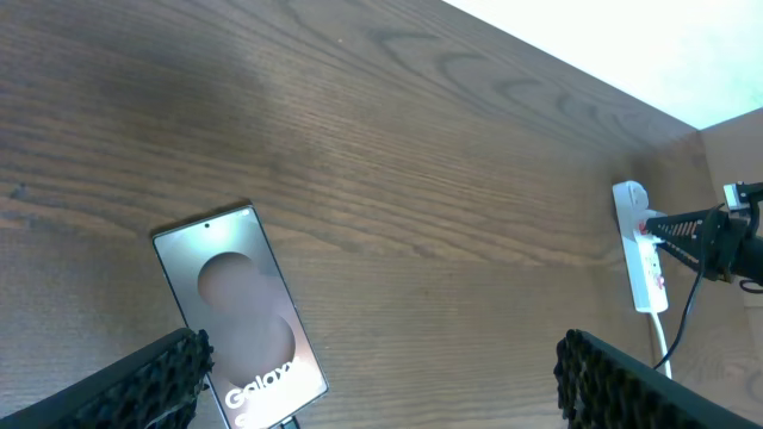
The gripper must shift which way to line up with the phone, left or right?

left

What's the forward offset of the phone from the fingertips along the tool axis? Round it.

roughly 7in

